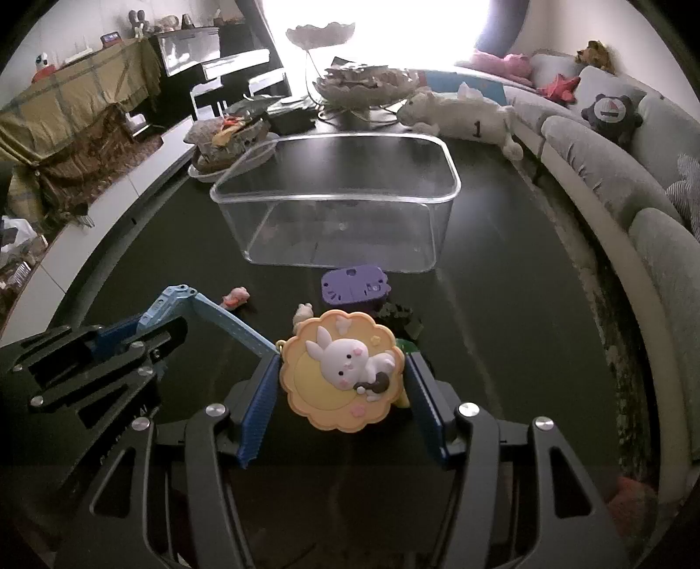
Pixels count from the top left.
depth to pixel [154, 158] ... 111 cm
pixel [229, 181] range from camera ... 26 cm
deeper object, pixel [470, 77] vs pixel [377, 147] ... Pixel [470, 77]
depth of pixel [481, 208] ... 33 cm
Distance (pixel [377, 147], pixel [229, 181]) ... 18 cm
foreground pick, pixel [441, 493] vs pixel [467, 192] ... Pixel [441, 493]
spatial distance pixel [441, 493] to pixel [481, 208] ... 34 cm
